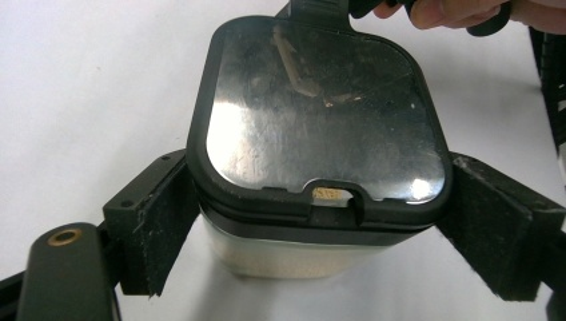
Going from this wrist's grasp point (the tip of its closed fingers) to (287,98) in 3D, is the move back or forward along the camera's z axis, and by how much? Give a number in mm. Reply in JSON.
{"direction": "back", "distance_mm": 35}

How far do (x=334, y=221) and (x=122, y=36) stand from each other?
8.45 inches

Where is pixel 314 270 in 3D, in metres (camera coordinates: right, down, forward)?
(0.014, 0.049, 0.129)

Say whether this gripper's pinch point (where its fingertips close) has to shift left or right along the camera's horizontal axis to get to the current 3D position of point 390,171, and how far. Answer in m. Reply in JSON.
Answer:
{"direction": "right", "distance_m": 0.017}

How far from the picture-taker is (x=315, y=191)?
0.068 metres

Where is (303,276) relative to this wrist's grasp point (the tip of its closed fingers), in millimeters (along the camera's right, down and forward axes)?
(0, 53, 26)

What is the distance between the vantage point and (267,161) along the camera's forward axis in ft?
0.221

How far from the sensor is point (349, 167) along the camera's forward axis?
7.0cm

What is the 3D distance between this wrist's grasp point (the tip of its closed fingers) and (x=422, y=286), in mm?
100

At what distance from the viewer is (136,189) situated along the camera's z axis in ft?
0.238

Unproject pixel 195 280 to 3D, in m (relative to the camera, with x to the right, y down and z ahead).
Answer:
(-0.041, 0.057, 0.137)

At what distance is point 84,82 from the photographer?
0.597 ft

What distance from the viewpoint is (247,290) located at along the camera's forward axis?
0.453ft

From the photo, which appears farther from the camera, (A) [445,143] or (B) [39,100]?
(B) [39,100]

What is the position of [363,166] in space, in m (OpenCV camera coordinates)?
(0.020, 0.001, 0.071)

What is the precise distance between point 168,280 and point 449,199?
123mm

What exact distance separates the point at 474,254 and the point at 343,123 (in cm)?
5.1

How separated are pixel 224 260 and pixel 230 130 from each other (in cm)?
8.4

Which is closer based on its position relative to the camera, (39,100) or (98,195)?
(98,195)

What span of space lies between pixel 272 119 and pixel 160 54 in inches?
6.64

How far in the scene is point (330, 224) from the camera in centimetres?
6.7

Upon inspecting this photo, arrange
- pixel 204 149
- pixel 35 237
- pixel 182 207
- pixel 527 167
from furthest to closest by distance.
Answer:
pixel 527 167 > pixel 35 237 > pixel 182 207 > pixel 204 149

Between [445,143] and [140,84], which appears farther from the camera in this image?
[140,84]

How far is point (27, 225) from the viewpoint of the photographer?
0.137m

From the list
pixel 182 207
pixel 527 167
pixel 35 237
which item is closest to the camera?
pixel 182 207

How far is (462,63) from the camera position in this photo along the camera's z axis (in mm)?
251
